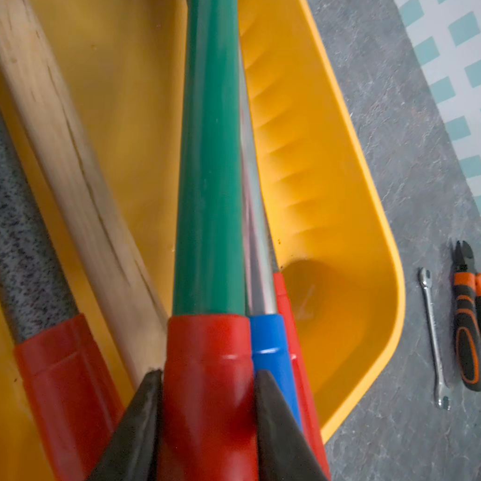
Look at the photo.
> What is the distance between the camera and the green shaft seen at (210,288)? [metres] Tell me briefly.
About 0.085 metres.
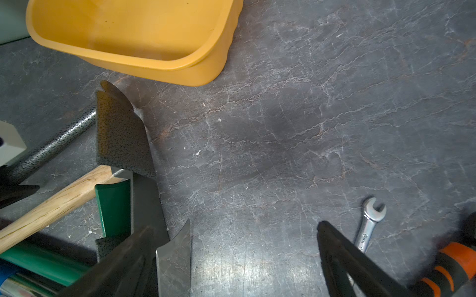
> What is the distance between the camera and the wooden handle seen at (78,193)? [metres] Tell me briefly.
About 0.195 metres.
